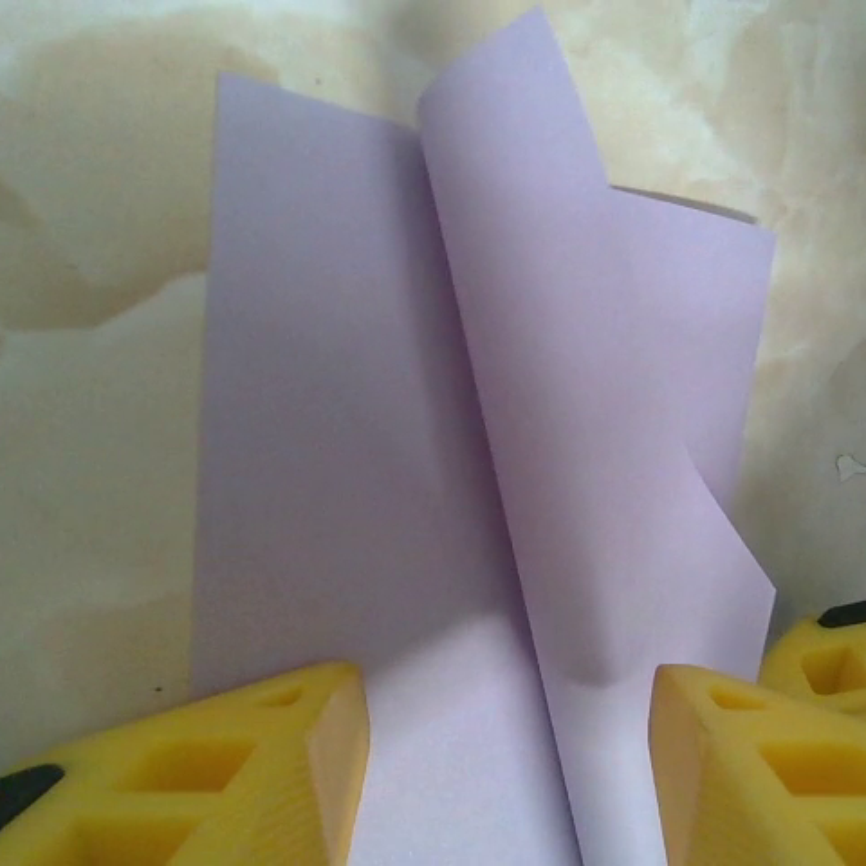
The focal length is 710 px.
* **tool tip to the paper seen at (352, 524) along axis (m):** 0.007
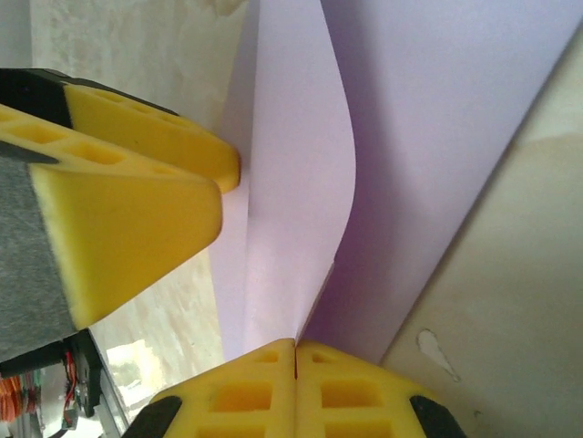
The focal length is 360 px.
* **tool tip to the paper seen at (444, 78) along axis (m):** 0.009
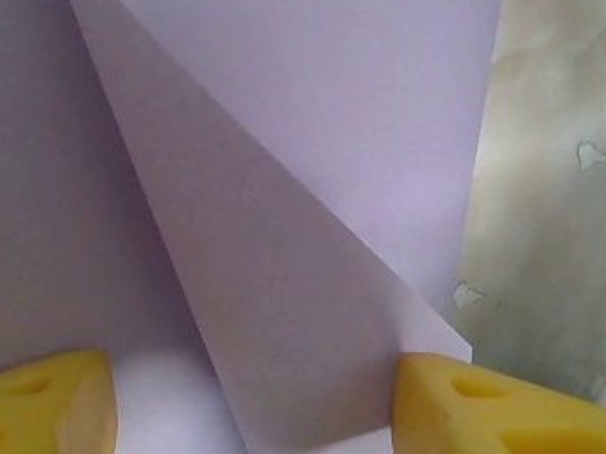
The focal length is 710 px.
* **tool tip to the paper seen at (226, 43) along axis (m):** 0.023
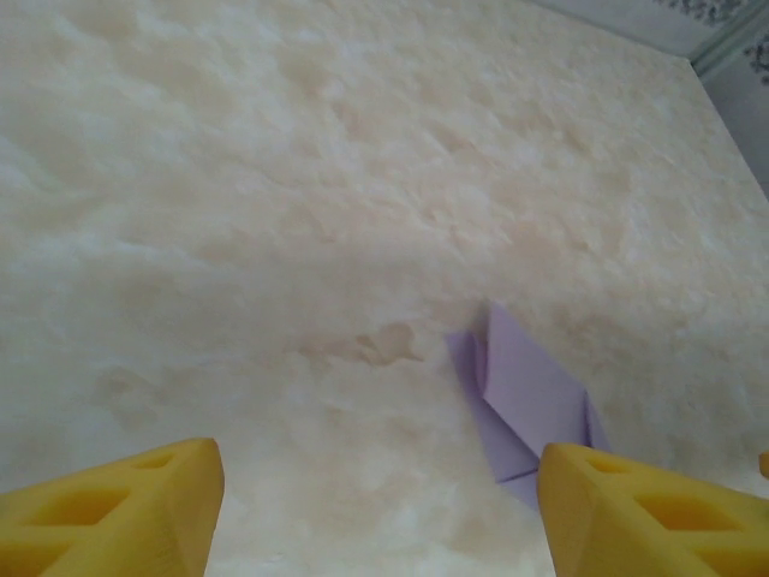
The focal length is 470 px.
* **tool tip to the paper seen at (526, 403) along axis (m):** 0.180
